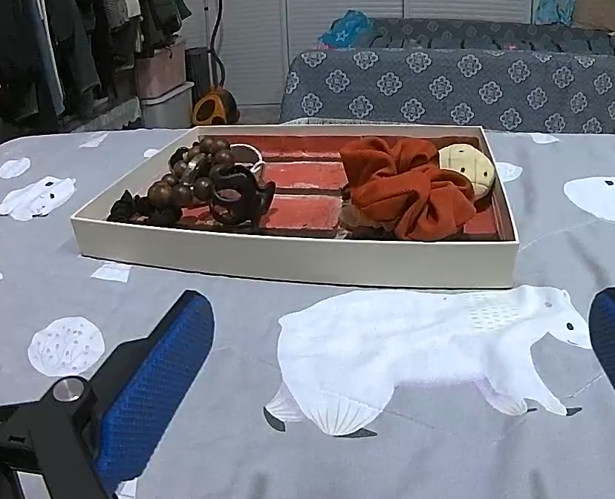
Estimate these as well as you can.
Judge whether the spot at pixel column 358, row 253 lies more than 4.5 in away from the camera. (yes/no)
Yes
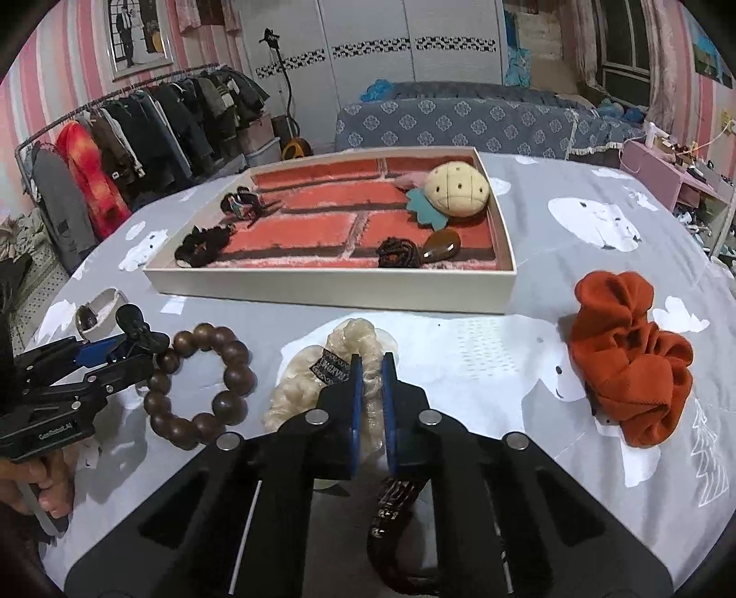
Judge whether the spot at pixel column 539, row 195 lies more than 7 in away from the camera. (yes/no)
Yes
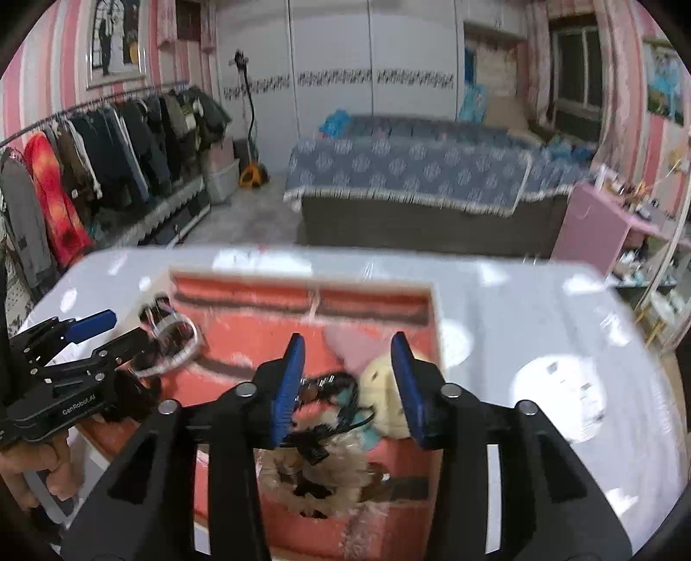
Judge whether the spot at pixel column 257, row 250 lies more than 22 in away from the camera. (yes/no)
No
